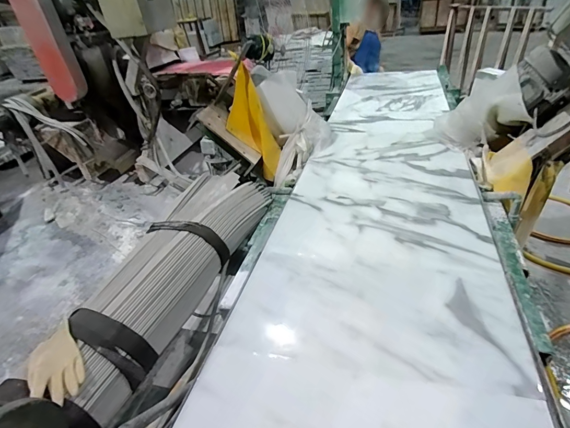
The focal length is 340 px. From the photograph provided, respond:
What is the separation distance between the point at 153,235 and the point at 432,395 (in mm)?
915

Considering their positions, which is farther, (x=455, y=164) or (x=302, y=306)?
(x=455, y=164)

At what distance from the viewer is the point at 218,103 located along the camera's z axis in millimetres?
1486

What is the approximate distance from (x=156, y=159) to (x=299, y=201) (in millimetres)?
1975

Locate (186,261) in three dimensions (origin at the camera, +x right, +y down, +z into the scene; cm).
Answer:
(-29.7, 14.4, 104.9)

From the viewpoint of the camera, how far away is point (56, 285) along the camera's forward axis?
6.628 ft

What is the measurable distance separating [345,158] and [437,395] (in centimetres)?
98.2

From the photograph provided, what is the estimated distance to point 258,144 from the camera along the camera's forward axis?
149.1 centimetres

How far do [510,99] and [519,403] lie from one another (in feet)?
3.315

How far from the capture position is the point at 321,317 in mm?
740

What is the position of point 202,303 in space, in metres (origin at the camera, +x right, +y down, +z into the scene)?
(-0.392, 0.432, 1.658)

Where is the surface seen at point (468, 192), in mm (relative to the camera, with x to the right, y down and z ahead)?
(596, -70, 1087)

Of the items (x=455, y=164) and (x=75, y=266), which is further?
(x=75, y=266)

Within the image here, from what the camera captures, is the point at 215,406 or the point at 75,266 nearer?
the point at 215,406

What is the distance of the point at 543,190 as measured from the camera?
114.2cm

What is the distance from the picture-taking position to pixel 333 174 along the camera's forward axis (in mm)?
1288

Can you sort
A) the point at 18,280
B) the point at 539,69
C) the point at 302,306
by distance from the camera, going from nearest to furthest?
the point at 302,306
the point at 539,69
the point at 18,280

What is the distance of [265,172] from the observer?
151.3 centimetres

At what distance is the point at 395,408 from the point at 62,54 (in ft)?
9.090

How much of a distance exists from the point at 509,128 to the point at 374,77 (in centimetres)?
118.6

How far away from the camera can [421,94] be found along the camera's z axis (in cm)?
192.3

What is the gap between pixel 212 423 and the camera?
1.899 ft

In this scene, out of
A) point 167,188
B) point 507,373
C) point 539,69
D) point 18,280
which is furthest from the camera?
point 167,188
